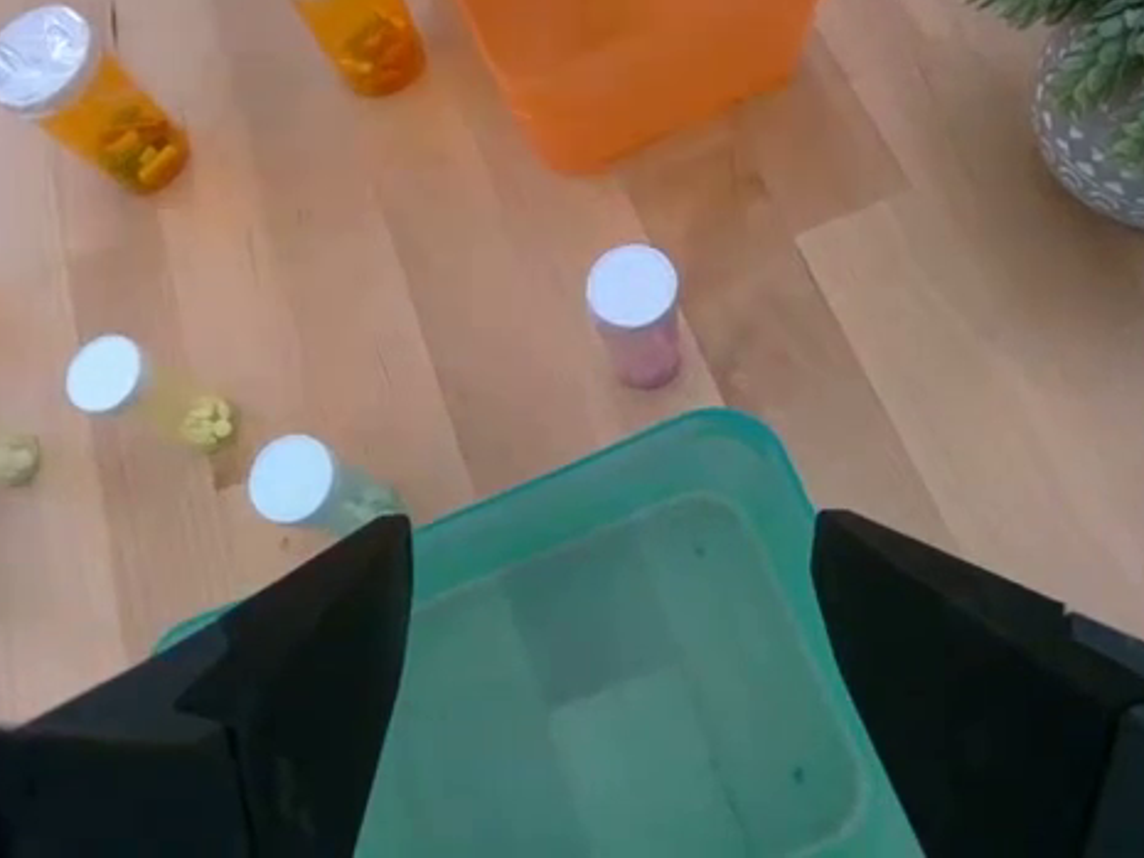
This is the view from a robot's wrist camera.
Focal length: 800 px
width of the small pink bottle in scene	23 millimetres
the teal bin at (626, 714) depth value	254 millimetres
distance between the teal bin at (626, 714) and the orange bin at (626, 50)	212 millimetres
